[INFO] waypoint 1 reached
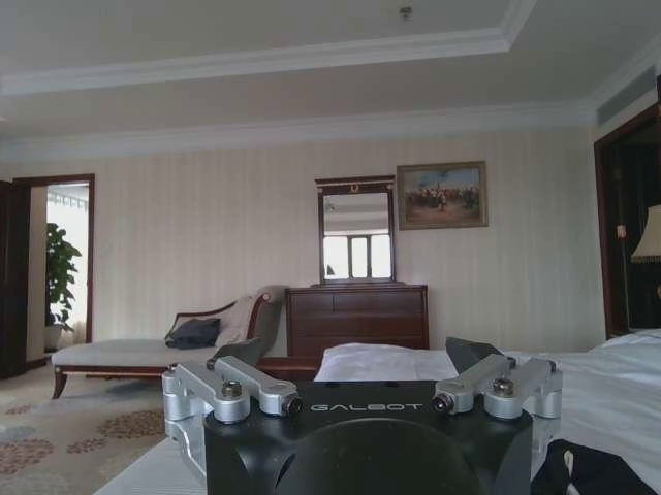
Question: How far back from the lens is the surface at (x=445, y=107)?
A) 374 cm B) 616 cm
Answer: A

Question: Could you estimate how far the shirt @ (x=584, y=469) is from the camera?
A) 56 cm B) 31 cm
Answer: A

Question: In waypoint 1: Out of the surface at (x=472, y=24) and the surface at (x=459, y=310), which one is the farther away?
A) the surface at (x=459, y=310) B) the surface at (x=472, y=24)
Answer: A

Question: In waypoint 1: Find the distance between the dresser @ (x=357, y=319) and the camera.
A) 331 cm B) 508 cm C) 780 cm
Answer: A

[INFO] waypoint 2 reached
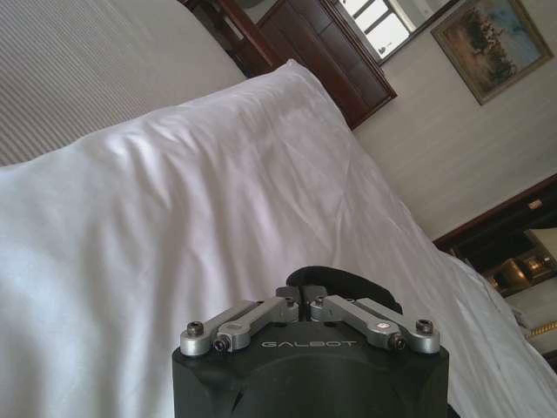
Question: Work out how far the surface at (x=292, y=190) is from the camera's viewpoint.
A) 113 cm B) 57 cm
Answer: B

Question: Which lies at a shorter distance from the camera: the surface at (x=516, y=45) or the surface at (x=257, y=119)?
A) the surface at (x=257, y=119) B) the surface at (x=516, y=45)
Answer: A

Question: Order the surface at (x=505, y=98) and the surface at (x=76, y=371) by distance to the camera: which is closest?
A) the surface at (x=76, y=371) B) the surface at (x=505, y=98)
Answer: A

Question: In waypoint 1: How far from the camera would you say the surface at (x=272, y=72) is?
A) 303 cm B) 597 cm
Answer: A

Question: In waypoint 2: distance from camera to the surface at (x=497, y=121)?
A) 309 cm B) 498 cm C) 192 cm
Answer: A

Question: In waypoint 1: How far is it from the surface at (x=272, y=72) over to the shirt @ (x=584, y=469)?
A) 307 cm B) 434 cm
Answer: A

